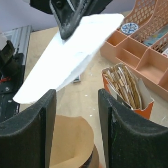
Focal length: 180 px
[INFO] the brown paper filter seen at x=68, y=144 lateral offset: Left by 13 mm.
